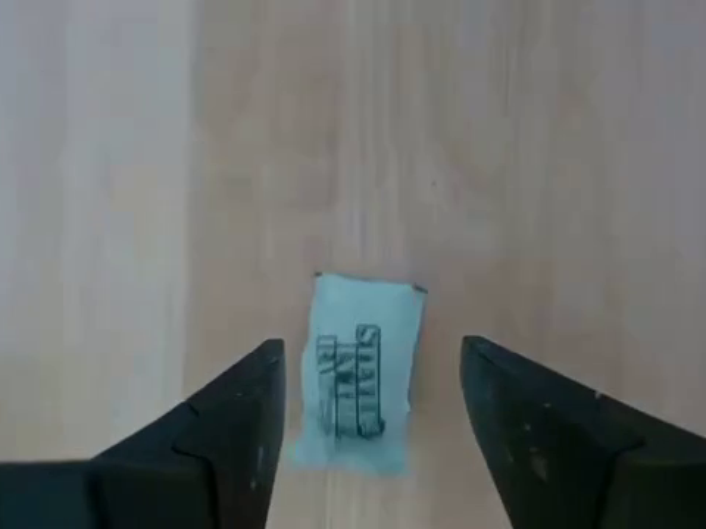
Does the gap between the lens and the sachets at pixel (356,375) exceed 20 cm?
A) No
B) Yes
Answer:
A)
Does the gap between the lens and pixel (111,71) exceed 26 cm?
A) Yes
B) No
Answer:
B)
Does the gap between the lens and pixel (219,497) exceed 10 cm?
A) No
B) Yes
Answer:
A)
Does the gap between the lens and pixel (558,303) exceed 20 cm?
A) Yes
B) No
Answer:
B)
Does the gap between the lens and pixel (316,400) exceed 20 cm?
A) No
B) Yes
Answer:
A)
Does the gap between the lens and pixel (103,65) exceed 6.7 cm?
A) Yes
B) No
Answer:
A)
